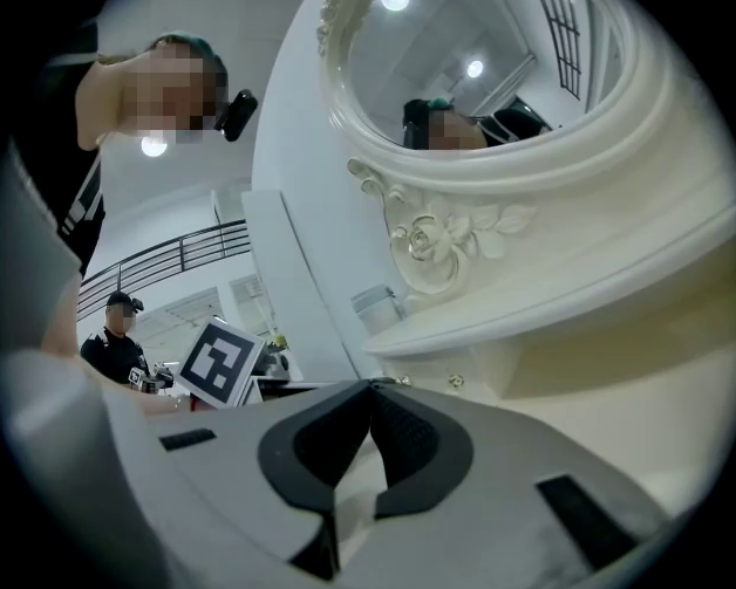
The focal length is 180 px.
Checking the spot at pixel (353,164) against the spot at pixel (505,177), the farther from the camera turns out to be the spot at pixel (353,164).
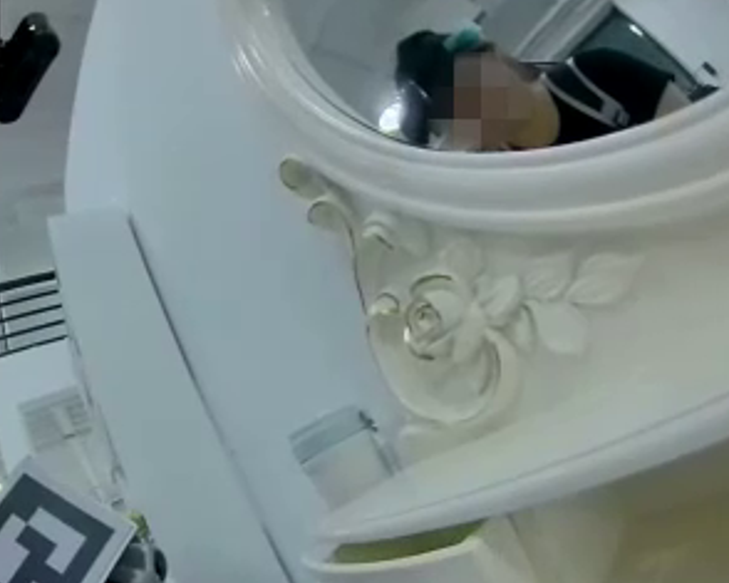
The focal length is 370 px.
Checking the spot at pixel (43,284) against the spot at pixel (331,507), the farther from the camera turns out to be the spot at pixel (43,284).
